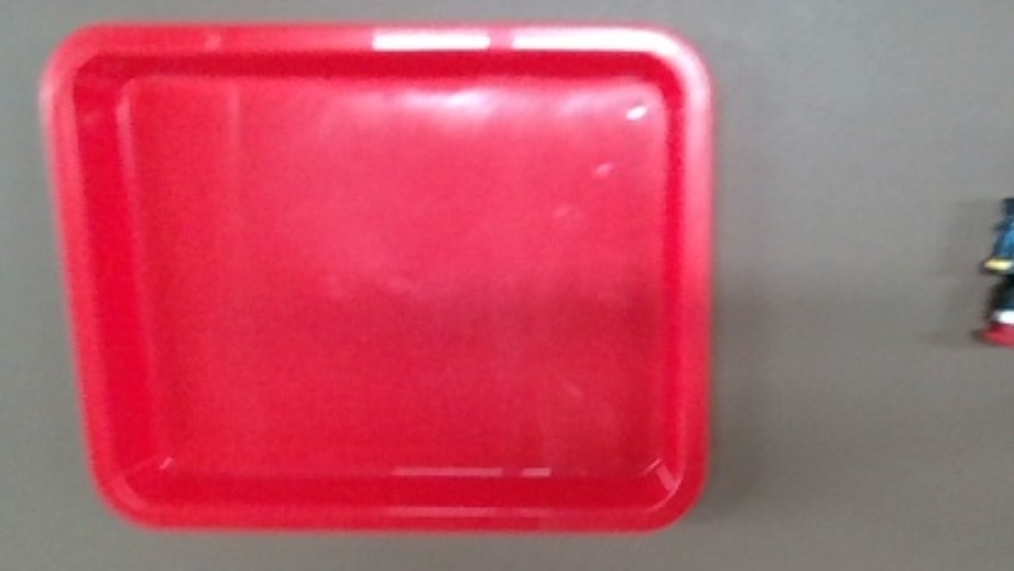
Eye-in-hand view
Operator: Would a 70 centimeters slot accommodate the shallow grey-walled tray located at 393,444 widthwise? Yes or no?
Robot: This image doesn't seem to have a shallow grey-walled tray in it.
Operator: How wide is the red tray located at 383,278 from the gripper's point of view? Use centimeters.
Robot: 33.5 centimeters.
